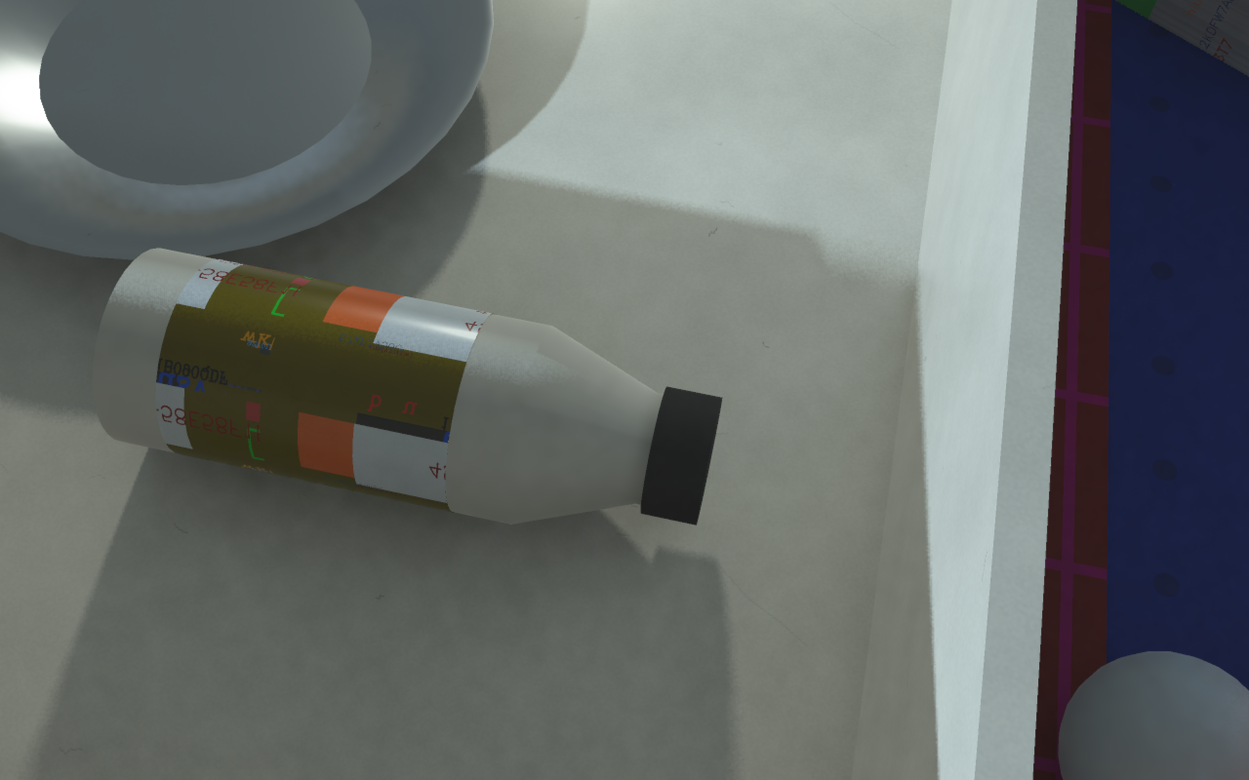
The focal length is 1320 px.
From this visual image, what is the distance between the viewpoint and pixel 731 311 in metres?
0.35

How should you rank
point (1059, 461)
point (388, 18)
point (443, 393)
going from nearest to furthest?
point (443, 393), point (1059, 461), point (388, 18)

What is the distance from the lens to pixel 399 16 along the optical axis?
39.7 cm

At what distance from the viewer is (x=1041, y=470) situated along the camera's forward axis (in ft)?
0.65

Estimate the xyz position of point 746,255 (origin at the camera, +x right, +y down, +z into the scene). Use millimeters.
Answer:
(34, -37, 364)

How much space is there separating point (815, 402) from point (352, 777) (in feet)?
0.48

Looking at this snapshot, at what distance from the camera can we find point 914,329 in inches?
13.41

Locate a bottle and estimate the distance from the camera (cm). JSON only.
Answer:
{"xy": [389, 396], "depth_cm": 28.6}

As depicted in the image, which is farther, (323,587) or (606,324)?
(606,324)

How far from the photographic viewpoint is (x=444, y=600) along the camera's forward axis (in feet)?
1.01

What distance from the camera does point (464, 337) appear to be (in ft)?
0.96

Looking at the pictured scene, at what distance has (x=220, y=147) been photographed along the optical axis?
37.4 cm

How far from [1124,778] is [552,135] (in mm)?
230

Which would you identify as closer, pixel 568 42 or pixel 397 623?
pixel 397 623

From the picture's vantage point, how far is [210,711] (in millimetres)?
294

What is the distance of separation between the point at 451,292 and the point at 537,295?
0.02 m

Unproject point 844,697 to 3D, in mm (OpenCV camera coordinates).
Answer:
(50, 70, 299)

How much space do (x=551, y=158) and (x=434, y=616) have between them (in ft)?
0.47
